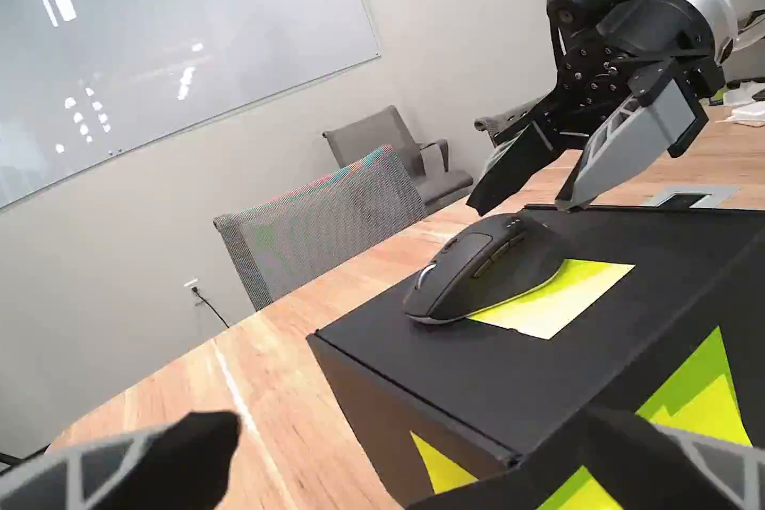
the black mouse at <500, 257> tip-to-tip length: 0.10 meters
camera-to-yellow-green sticky note at <580, 282> distance: 0.29 meters
